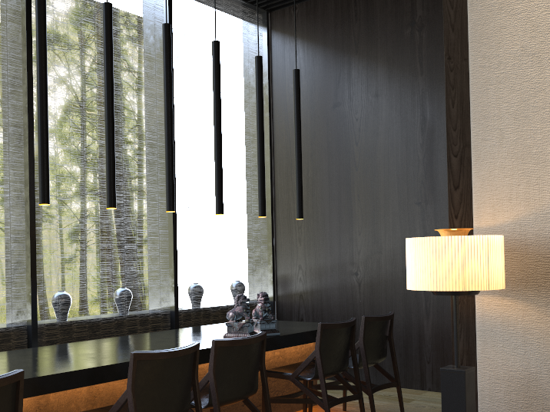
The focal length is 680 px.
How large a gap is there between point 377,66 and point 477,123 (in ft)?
12.6

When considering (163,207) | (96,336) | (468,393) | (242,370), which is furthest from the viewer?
(163,207)

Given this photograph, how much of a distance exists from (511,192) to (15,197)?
11.6 feet

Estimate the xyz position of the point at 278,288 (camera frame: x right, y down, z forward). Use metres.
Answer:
(0.04, 0.89, 7.32)

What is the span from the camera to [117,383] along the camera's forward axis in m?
4.00

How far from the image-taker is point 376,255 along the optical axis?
665 centimetres

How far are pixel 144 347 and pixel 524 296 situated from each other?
7.85 feet

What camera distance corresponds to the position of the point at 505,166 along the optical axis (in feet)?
9.65

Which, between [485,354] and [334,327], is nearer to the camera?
[485,354]

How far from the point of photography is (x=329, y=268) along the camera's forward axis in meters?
6.95

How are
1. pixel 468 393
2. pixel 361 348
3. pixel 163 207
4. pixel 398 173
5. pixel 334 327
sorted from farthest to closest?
1. pixel 398 173
2. pixel 163 207
3. pixel 361 348
4. pixel 334 327
5. pixel 468 393

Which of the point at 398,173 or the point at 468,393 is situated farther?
the point at 398,173

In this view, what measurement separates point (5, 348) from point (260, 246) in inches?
128

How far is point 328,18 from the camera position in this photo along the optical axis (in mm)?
7114

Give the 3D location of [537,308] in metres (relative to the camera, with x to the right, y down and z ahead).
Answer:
(1.07, 0.42, 2.83)

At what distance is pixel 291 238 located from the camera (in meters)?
7.25

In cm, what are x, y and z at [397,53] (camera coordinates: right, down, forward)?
(115, -144, 663)

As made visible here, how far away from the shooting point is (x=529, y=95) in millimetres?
2901

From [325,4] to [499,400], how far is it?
16.9 feet

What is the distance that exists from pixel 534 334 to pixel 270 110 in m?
5.03

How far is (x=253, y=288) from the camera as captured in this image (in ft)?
24.5

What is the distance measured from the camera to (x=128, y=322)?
225 inches
